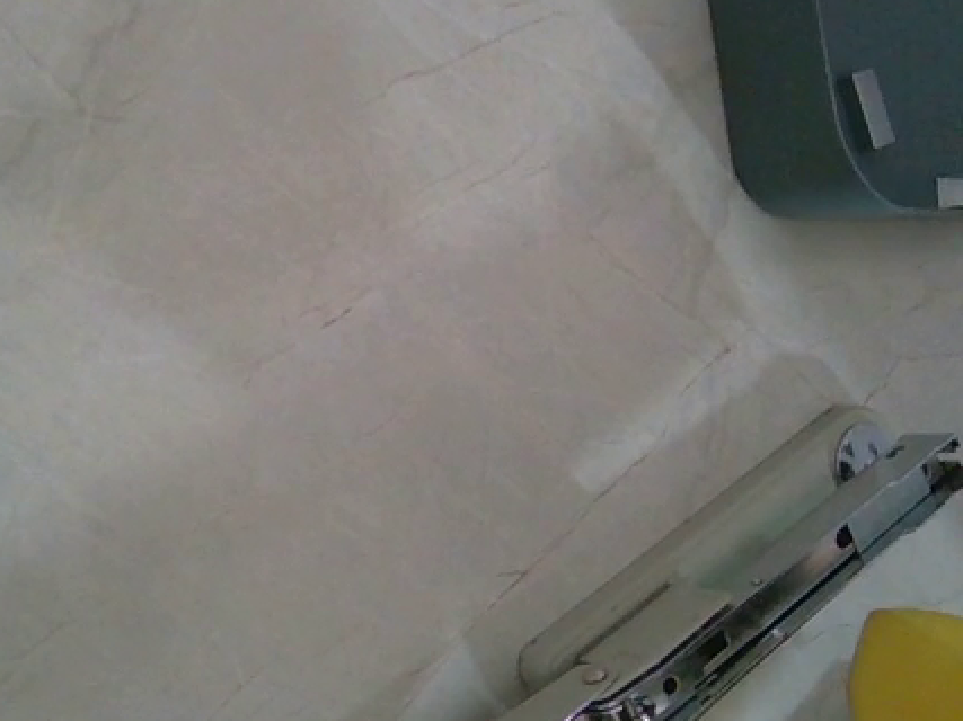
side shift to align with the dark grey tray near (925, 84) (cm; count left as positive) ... -19.5
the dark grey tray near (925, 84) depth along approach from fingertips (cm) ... 26.4
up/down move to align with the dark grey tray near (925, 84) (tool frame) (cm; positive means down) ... -1.0
